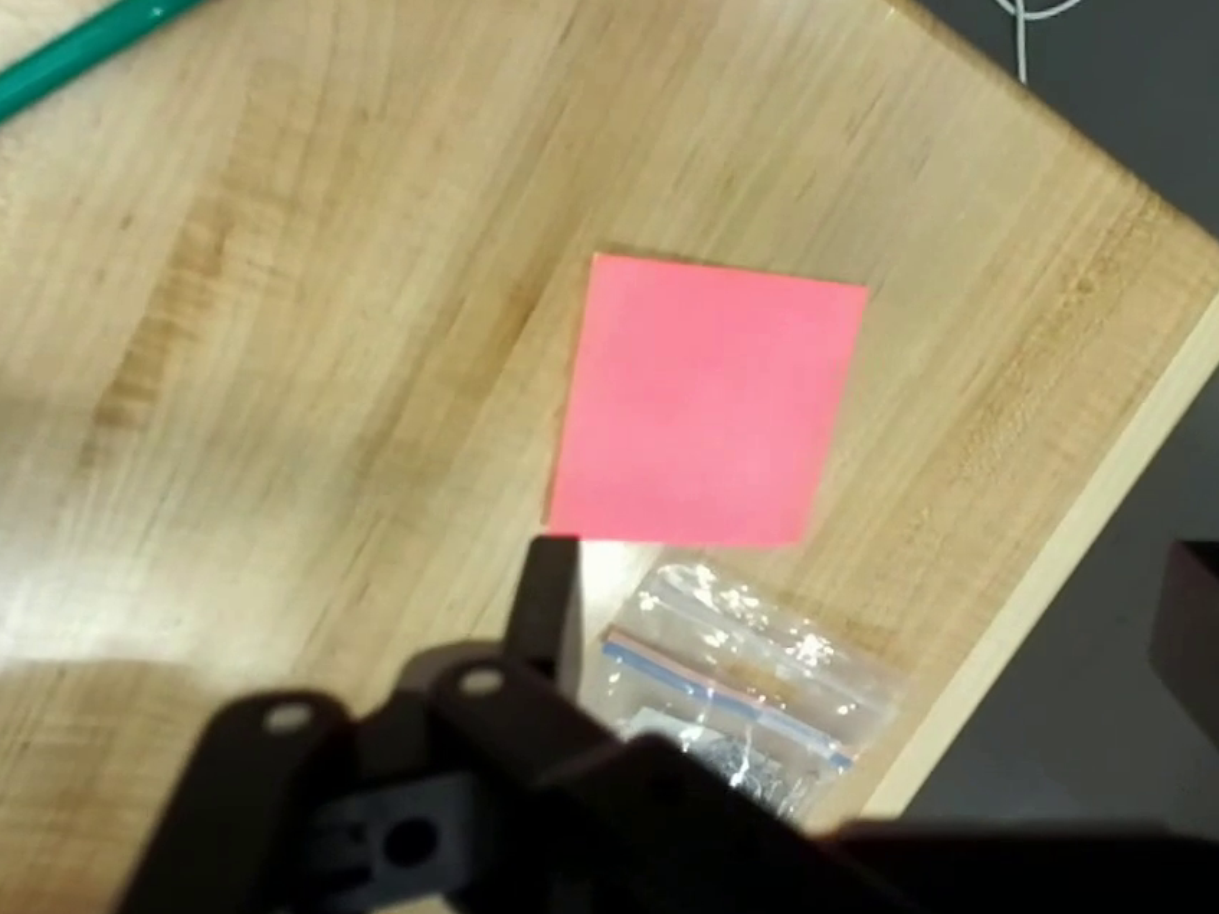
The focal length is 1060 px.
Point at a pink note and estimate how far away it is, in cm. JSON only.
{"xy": [713, 354], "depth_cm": 27.8}
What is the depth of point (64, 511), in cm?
24.1
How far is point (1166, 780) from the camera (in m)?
2.16
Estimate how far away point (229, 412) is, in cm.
24.4
